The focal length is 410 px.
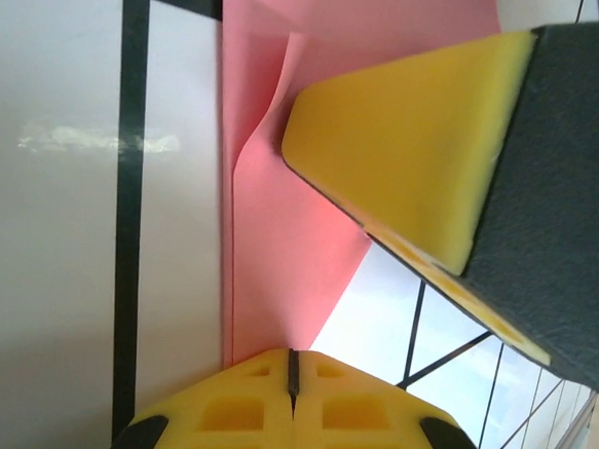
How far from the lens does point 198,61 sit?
2.59 inches

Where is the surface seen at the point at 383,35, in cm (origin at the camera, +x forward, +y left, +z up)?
(9.6, -2.0, 4.5)

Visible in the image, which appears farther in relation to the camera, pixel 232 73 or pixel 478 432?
pixel 478 432

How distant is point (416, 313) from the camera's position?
0.139 metres

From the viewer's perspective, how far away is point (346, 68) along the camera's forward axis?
90mm

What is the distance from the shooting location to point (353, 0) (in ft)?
0.285

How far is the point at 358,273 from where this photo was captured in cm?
11.0

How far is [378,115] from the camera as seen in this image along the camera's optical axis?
0.065m

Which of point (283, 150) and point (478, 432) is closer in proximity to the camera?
point (283, 150)

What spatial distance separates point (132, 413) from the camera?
72mm

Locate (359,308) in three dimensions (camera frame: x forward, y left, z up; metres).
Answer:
(0.114, -0.017, -0.024)

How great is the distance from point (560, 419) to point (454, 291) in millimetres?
445

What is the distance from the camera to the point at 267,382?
0.246ft

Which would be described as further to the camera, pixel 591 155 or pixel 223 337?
pixel 223 337

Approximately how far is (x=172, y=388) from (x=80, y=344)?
21 mm

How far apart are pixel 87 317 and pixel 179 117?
0.035m

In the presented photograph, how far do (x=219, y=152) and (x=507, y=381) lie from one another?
9.34 inches
